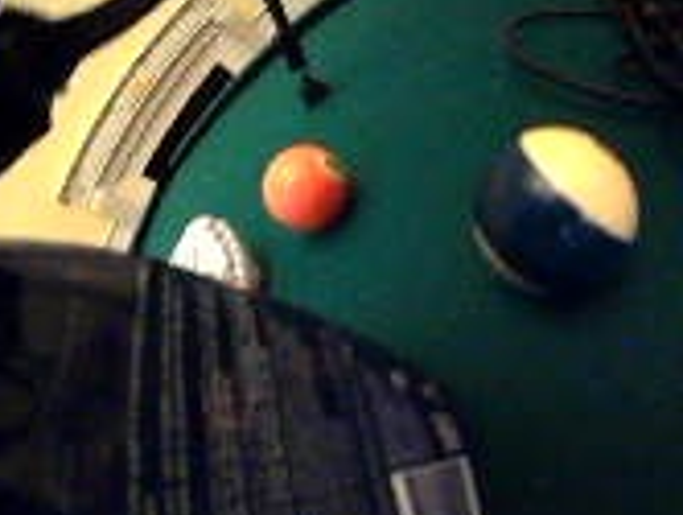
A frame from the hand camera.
Estimate the distance between the camera and the spot at pixel [121, 96]. [inches]
82.5 inches
What's the z-distance of the spot at pixel [228, 47] from the camera? [inches]
89.4 inches
Which is the more distant of the spot at pixel [454, 179] and the spot at pixel [536, 434]?
The spot at pixel [454, 179]
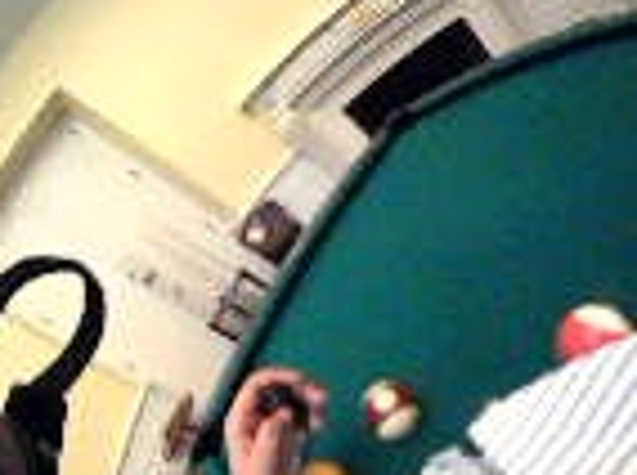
Estimate the distance between the camera and the spot at pixel [594, 226]. [inches]
11.3 inches
What's the z-distance of the spot at pixel [401, 239] from the camera? [inches]
24.0 inches
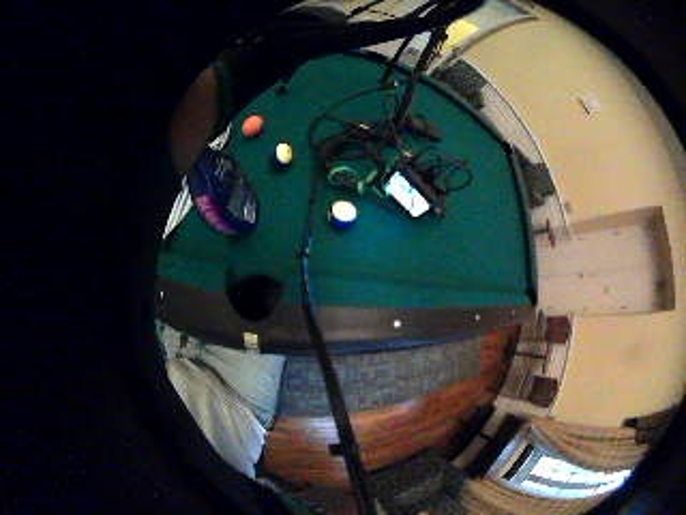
Estimate the distance between the camera and the spot at pixel [404, 380]. [inches]
53.4 inches
What's the z-distance of the spot at pixel [324, 183] from the camera? [inches]
13.6 inches
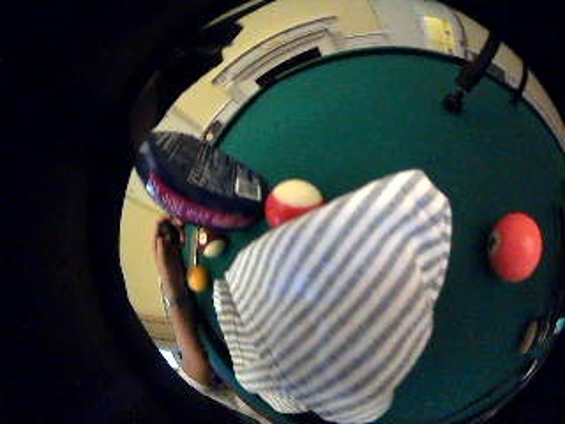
Estimate the distance between the camera and the spot at pixel [373, 122]. [inches]
6.5 inches
What's the z-distance of the spot at pixel [286, 99] from the camera? [inches]
14.5 inches
